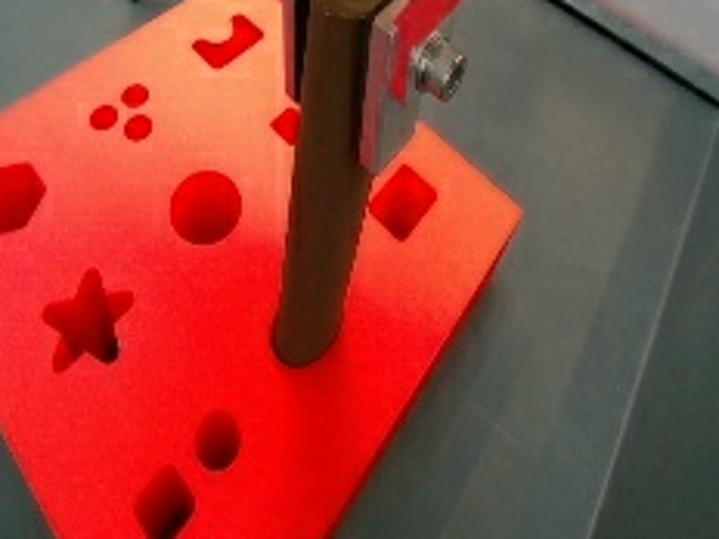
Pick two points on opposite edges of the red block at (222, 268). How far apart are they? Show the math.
Actual span ≈ 22.9 cm
Opposite edges: (95, 56), (355, 489)
Apparent span = √((355 - 95)² + (489 - 56)²) = 505 px
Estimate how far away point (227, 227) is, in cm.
27.1
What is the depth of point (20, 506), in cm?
21.4
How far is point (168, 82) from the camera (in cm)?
28.3
